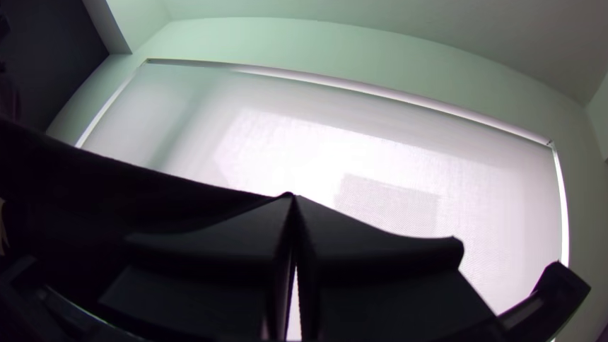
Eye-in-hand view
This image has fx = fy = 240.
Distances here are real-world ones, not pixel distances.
**Question:** What's the distance between the spot at (407, 56) and the spot at (485, 166)? Use a full sentence.
**Answer:** From the spot at (407, 56) to the spot at (485, 166) it is 510 millimeters.

**Question:** the spot at (269, 214) vs the spot at (314, 104), which is further away
Use a full sentence.
**Answer:** Between the spot at (269, 214) and the spot at (314, 104), the more distant from the lens is the spot at (314, 104).

**Question:** Which one is closer to the lens, the spot at (457, 161) or the spot at (407, 56), in this image? Use a full sentence.
**Answer:** The nearer to the camera, of the spot at (457, 161) and the spot at (407, 56), is the spot at (457, 161).

**Question:** Estimate the distance between the camera and the spot at (397, 167). Use a full sentence.
**Answer:** The spot at (397, 167) appears at a camera distance of 609 millimeters.

